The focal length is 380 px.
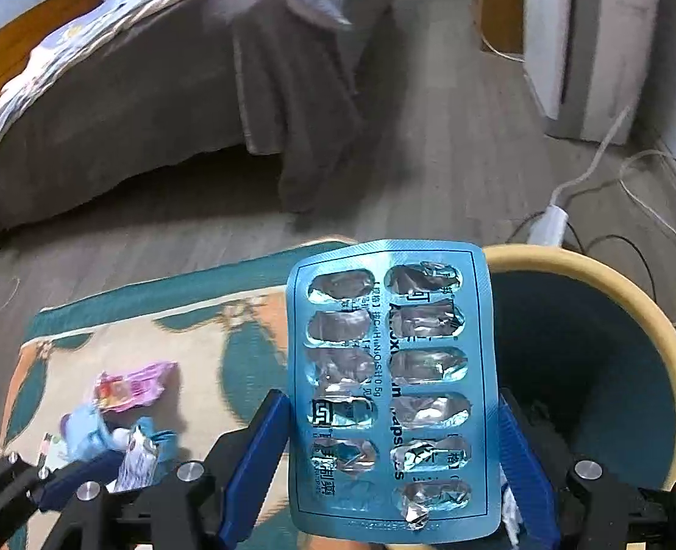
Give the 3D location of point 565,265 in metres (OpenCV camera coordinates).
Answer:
(0.177, -0.011, 0.255)

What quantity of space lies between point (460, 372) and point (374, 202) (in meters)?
0.660

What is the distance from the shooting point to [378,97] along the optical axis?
103.6 centimetres

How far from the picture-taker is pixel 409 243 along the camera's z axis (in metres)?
0.118

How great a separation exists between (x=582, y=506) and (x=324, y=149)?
2.563 feet

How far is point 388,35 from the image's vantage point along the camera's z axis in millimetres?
1455

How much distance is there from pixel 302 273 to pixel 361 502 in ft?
0.252

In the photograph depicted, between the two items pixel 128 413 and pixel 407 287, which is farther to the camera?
pixel 128 413

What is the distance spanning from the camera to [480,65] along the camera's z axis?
1.097 m

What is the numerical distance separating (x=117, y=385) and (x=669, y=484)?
0.453 meters

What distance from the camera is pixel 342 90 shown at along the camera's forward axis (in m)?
0.729

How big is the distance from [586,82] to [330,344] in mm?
876

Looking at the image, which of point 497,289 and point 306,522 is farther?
point 497,289

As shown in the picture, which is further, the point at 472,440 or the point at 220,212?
the point at 220,212

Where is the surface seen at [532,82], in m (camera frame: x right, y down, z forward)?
(0.527, -0.566, 0.862)

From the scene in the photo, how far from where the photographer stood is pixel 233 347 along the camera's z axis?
313mm

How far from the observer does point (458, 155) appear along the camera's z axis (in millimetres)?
781

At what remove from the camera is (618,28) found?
49.1 cm

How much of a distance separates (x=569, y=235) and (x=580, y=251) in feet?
0.132

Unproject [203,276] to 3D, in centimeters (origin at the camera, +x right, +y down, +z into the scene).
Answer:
(-13.8, -0.1, 36.8)

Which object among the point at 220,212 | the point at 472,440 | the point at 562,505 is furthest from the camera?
the point at 220,212

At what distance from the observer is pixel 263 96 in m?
0.604

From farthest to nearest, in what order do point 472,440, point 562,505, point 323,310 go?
1. point 323,310
2. point 472,440
3. point 562,505
